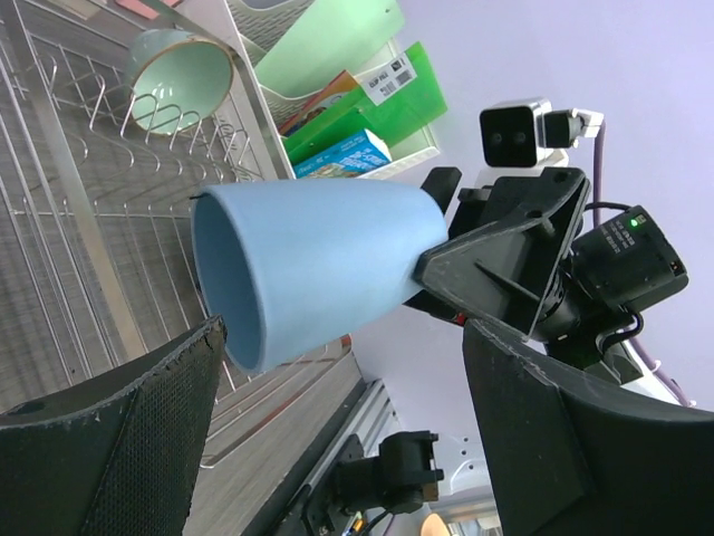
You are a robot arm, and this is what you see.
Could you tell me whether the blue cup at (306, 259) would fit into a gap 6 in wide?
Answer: Yep.
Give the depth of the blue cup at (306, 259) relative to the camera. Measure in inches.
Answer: 6.0
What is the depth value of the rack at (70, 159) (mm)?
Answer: 259
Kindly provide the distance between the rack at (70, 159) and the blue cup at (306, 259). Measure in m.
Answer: 0.197
